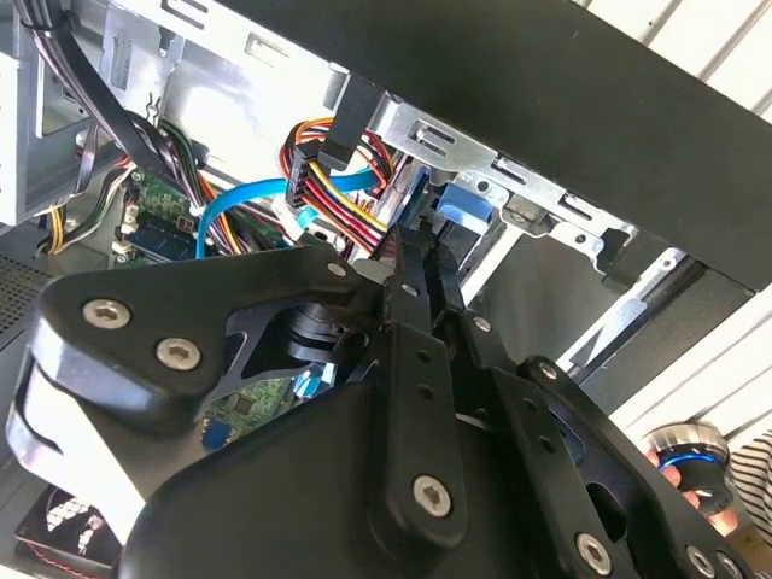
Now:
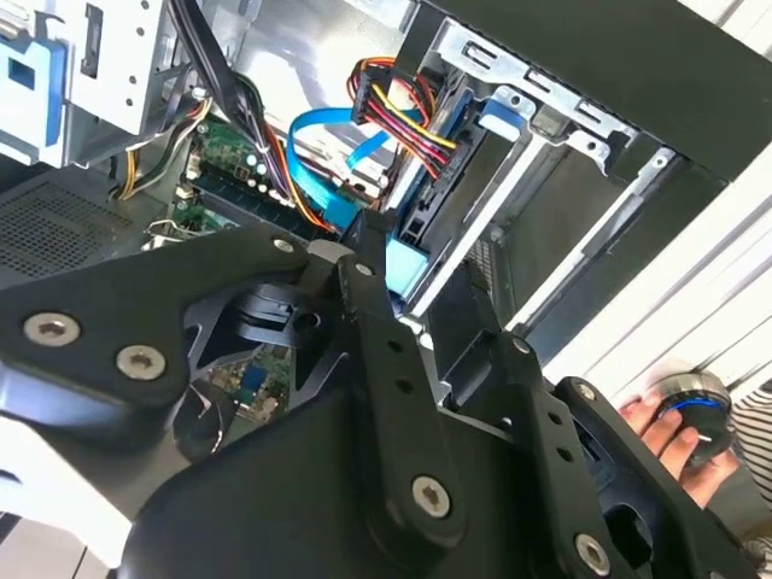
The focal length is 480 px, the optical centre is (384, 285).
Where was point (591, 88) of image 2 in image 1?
[579, 185]
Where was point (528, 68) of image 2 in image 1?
[497, 154]
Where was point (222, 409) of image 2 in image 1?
hidden
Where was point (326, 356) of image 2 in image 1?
on the gripper
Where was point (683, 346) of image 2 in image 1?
[679, 396]
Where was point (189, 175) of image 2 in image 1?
[125, 229]
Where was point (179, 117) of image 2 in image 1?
[100, 172]
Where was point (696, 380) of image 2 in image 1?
[692, 431]
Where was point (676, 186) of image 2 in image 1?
[687, 295]
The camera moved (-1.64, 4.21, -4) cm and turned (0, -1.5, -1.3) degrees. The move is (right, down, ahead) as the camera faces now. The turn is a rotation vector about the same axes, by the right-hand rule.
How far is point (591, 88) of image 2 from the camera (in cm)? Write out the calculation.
In image 1: (579, 185)
Lens distortion: small
Without the rotation = (579, 185) rotated by (0, 1.5, 1.3) degrees = (596, 189)
Disparity in y = 189 - 88 = 101 px
Pixels from centre = 189 - 285 = -96 px
Depth = (focal length · move down - pixels from centre · move ahead) / disparity = (480 · 4.21 - (-96) · (-4)) / 101 = (2020.8 - 384) / 101 = 1636.8 / 101 = 16.2 cm
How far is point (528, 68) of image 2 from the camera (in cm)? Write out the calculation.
In image 1: (497, 154)
Lens distortion: small
Without the rotation = (497, 154) rotated by (0, 1.5, 1.3) degrees = (513, 156)
Disparity in y = 156 - 68 = 88 px
Pixels from centre = 156 - 285 = -129 px
Depth = (focal length · move down - pixels from centre · move ahead) / disparity = (480 · 4.21 - (-129) · (-4)) / 88 = (2020.8 - 516) / 88 = 1504.8 / 88 = 17.1 cm
